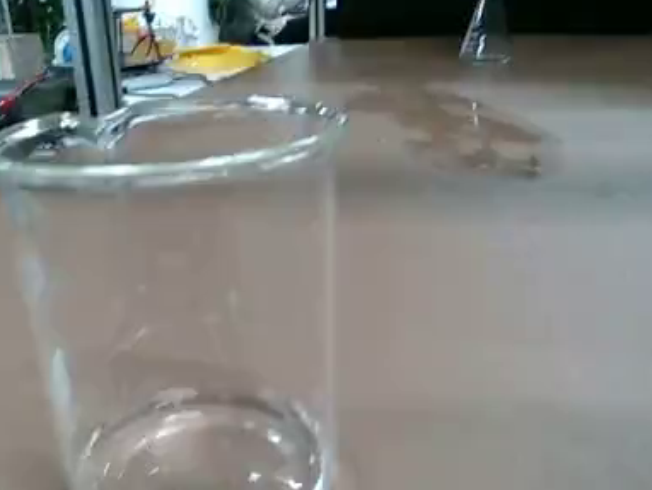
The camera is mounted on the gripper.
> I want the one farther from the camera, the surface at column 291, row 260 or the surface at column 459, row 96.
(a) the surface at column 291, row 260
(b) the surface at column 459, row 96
(b) the surface at column 459, row 96
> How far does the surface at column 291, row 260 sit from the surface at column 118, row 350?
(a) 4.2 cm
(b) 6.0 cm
(b) 6.0 cm
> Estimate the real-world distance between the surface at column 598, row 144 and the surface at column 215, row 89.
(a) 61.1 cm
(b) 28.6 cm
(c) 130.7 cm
(a) 61.1 cm
